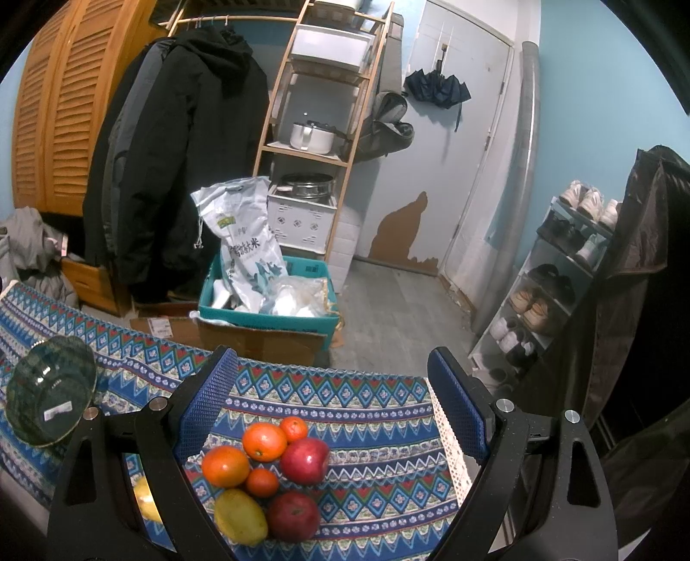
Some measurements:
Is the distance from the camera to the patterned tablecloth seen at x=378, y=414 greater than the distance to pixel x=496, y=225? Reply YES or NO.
NO.

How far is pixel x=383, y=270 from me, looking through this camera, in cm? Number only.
179

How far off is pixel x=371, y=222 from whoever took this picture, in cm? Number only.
170

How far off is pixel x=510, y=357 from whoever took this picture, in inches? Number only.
36

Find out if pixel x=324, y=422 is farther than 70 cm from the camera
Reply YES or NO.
NO.

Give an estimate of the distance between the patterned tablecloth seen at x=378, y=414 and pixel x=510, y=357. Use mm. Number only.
822

